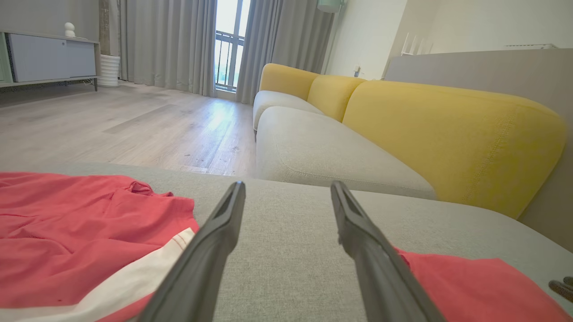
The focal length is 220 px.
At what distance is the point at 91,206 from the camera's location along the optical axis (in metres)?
0.224

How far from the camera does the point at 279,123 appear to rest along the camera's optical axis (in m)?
1.047

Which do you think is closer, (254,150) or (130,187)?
(130,187)

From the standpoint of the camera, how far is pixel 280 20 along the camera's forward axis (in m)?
3.113

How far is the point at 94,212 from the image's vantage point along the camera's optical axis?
0.216 metres

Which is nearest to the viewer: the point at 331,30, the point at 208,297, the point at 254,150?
the point at 208,297

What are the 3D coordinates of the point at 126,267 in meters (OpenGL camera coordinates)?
(-0.132, -0.080, -0.177)

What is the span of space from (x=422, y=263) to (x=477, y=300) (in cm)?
5.8

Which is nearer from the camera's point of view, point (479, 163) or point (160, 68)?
point (479, 163)

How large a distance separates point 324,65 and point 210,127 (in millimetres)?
2230

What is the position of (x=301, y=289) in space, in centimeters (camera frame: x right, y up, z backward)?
(1.4, -11.4, -21.0)

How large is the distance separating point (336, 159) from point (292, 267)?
503 mm

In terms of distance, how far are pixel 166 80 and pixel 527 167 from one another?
3.845 meters

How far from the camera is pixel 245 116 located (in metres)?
2.616

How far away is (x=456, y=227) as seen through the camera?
0.391 meters

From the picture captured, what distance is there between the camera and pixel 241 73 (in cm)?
334.2

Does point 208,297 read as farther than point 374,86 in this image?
No

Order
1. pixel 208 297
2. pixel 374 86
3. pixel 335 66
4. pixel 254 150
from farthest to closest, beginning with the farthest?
pixel 335 66
pixel 254 150
pixel 374 86
pixel 208 297

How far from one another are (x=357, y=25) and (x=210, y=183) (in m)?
2.760

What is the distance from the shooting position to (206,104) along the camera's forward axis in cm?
276.6

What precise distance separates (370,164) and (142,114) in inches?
76.53

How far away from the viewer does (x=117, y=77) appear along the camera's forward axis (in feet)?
8.404

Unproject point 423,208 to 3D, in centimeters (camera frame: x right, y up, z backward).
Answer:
(28.7, -7.8, -45.3)
